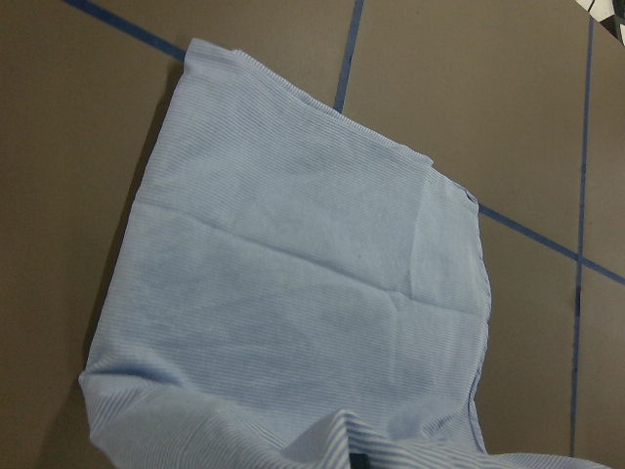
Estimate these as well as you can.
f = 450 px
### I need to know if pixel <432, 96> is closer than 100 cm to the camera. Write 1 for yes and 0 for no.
1

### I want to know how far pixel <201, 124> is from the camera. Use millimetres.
Approx. 353 mm.

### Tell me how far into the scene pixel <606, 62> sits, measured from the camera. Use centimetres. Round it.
Approx. 71 cm.

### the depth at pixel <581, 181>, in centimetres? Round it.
Approx. 62 cm.

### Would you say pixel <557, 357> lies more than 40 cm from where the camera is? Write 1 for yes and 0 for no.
1

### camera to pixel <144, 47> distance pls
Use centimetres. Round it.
Approx. 34 cm.

